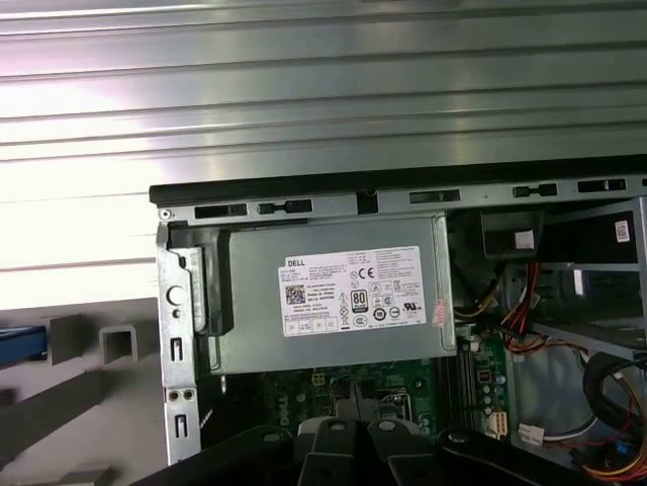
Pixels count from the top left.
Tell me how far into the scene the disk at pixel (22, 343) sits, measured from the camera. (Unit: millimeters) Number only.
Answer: 299
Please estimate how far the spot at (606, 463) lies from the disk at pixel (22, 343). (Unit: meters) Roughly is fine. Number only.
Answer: 0.50
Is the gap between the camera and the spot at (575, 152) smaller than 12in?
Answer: No
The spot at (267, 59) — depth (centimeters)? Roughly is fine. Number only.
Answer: 38
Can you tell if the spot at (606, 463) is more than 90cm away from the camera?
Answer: No
